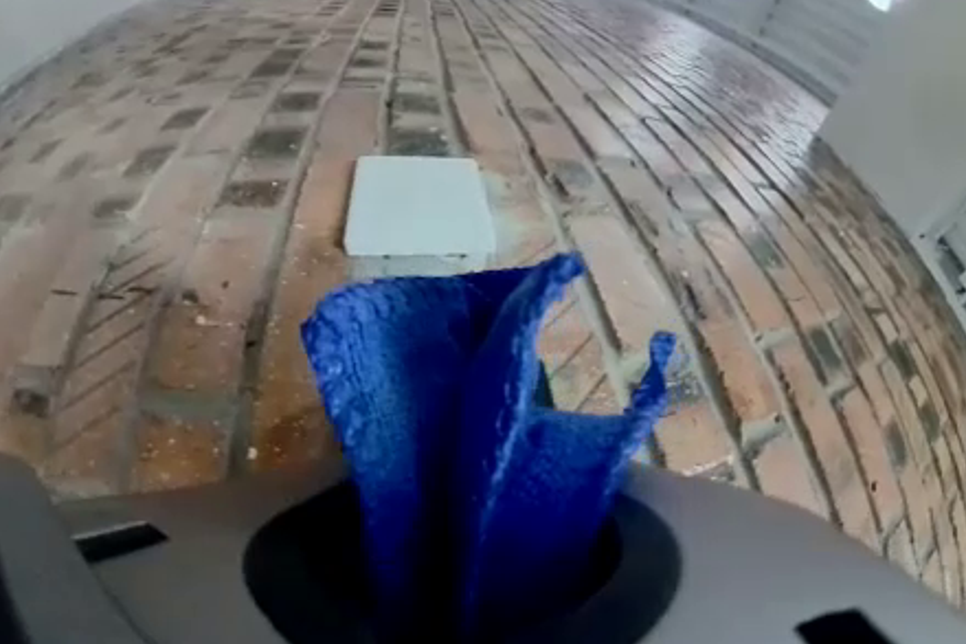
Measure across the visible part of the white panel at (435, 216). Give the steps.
Real size ≈ 9.1 cm
Edge pixels: (345, 216), (492, 216)
Size in pixels = 492 - 345 = 147 px
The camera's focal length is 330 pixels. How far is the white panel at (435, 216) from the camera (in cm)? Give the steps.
Distance from the camera = focal length × real size / size in pixels = 330 × 9.1 / 147 = 20.4 cm
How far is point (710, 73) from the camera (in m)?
0.71
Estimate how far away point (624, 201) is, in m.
0.26
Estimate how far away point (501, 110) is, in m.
0.32
